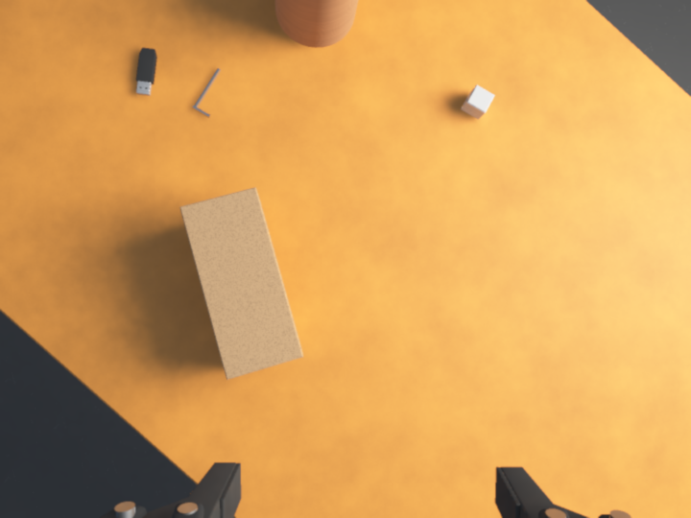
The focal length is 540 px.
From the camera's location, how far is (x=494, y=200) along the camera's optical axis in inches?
21.68

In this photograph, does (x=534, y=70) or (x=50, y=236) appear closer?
(x=50, y=236)

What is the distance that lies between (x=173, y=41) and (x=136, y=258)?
21.5 cm

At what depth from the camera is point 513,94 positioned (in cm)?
56.2

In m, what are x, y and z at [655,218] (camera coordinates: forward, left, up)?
(0.566, -0.322, 0.042)

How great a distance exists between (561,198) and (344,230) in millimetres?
227

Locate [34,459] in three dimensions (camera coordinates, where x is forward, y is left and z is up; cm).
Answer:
(121.2, 69.4, -44.8)

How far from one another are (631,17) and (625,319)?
122.4 centimetres

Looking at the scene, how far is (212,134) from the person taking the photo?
0.529 metres

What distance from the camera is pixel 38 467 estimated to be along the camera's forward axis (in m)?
1.211

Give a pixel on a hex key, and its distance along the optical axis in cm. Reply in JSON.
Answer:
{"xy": [203, 94], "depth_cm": 52.8}

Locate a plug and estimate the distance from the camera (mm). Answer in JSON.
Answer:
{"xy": [146, 71], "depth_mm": 520}

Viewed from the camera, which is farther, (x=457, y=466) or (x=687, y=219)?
(x=687, y=219)

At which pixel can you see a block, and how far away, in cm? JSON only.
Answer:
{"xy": [477, 102], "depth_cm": 53.5}

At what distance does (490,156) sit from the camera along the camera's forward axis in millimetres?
554

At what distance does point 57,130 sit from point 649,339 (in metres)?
0.618

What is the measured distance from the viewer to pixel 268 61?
540mm

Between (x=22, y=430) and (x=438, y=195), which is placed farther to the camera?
(x=22, y=430)

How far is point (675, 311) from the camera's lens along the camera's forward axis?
0.559 m

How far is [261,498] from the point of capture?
50.6 cm

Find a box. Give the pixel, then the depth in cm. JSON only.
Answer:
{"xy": [241, 282], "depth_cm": 44.5}
